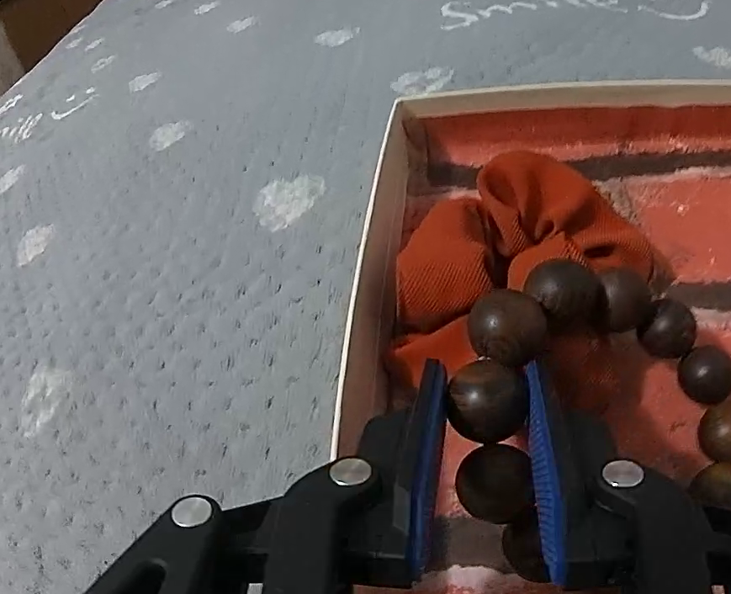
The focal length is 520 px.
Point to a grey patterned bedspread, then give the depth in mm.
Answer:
[147, 214], 286 mm

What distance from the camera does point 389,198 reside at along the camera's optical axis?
196 mm

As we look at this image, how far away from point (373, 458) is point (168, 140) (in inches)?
12.65

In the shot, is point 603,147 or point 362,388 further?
point 603,147

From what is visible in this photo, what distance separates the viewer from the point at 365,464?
0.266ft

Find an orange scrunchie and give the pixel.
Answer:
[526,214]

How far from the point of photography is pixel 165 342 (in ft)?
0.71

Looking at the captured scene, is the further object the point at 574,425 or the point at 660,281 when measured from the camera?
the point at 660,281

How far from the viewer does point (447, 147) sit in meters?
0.24

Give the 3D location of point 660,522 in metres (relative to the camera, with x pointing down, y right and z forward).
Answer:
(0.033, 0.038, 0.058)

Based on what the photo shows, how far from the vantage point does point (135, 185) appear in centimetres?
31.2

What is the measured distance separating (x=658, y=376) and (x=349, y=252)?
0.439ft

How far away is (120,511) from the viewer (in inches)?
6.71

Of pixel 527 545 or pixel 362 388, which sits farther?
pixel 362 388

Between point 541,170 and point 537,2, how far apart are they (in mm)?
280

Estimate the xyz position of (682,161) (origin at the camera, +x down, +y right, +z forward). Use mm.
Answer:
(-62, 145, 202)

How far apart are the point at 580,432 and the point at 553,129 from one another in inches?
6.92

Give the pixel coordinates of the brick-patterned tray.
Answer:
[372,285]

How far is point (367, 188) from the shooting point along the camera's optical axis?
0.25 metres

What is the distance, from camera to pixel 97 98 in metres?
0.45

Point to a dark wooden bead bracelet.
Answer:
(705, 373)
